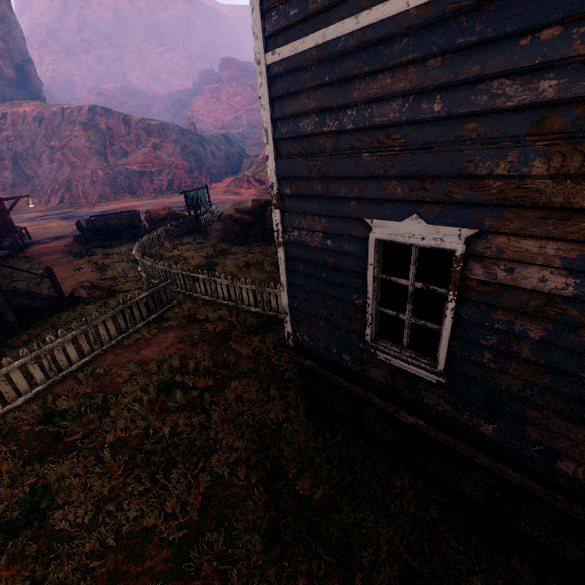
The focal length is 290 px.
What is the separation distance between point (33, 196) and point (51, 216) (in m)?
16.2

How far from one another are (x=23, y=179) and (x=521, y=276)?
59041 mm

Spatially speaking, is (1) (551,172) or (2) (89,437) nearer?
(1) (551,172)

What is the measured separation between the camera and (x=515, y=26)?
1.88 meters

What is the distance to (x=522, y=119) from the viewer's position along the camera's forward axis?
6.66 feet

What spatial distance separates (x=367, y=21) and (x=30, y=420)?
7728mm

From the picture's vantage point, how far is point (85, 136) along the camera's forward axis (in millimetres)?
42375

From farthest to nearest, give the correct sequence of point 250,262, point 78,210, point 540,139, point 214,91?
point 214,91 > point 78,210 > point 250,262 > point 540,139

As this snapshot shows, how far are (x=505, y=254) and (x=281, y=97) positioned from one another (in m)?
2.84

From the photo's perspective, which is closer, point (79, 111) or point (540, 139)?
point (540, 139)

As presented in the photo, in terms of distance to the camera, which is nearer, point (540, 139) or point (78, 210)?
point (540, 139)

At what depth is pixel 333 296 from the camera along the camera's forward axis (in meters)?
3.95

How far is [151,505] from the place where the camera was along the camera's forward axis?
12.9 ft

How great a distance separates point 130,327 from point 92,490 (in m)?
4.42

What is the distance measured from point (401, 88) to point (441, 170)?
766 mm

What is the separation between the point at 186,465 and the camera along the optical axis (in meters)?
4.35

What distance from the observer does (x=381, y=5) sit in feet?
7.69

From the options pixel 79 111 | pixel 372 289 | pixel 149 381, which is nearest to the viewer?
pixel 372 289

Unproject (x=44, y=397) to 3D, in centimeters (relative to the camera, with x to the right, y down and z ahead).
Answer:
(-502, 212, 591)

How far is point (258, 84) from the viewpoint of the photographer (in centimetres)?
349

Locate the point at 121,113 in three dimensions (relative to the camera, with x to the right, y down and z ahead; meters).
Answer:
(-26.90, -28.05, 45.91)

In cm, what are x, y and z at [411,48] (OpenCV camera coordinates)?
(94, -193, 232)

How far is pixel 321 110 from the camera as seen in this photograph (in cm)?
305
